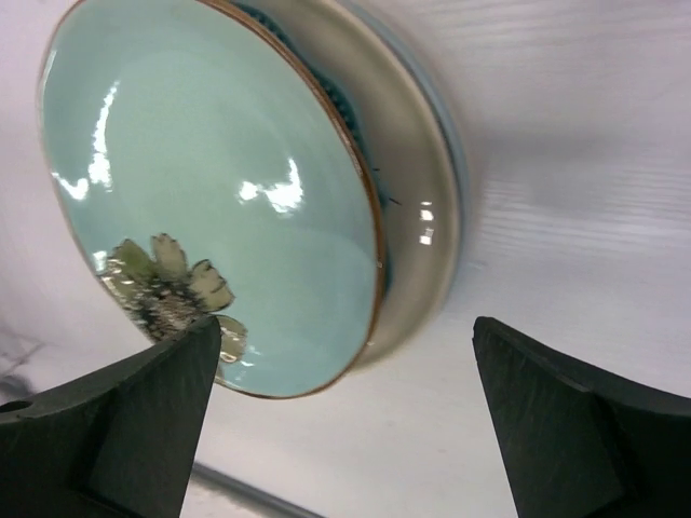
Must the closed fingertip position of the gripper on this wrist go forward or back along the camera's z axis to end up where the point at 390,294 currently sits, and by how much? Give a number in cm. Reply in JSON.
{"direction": "forward", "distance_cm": 5.4}

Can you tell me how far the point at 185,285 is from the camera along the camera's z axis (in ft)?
0.786

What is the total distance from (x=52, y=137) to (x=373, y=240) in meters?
0.182

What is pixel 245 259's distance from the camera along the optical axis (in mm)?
209

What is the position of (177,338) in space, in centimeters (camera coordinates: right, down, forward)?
(-5.0, 2.2, 12.1)

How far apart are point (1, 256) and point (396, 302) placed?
1.508 ft

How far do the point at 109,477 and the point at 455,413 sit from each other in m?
0.224

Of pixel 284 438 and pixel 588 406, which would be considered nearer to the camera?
pixel 588 406

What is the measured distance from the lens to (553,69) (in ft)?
0.535

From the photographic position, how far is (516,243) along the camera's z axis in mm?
200

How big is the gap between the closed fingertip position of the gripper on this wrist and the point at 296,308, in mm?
59

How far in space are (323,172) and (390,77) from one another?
0.046 m

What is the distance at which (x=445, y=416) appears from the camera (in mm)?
272

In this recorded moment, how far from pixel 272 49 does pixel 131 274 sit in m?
0.171

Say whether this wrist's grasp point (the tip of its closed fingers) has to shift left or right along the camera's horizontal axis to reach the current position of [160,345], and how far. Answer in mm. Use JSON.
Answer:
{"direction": "left", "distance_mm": 50}

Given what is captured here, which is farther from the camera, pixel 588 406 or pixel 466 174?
pixel 466 174

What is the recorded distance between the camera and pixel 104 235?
0.244 metres

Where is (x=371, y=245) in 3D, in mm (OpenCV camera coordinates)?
(8, -6, 156)

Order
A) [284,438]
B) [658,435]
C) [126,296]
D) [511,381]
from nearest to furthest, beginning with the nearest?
[658,435]
[511,381]
[126,296]
[284,438]

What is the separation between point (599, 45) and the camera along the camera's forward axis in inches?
6.05

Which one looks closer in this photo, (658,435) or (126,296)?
(658,435)

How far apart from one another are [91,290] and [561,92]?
41.1cm

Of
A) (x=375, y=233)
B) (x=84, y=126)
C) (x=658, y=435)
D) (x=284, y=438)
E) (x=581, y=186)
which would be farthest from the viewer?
(x=284, y=438)

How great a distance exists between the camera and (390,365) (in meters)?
0.272

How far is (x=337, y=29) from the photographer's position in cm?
15.8

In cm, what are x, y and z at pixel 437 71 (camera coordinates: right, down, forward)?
(3.7, -8.1, 18.0)

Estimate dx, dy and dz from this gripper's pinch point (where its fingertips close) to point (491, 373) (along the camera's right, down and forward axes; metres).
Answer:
(0.046, 0.011, -0.017)
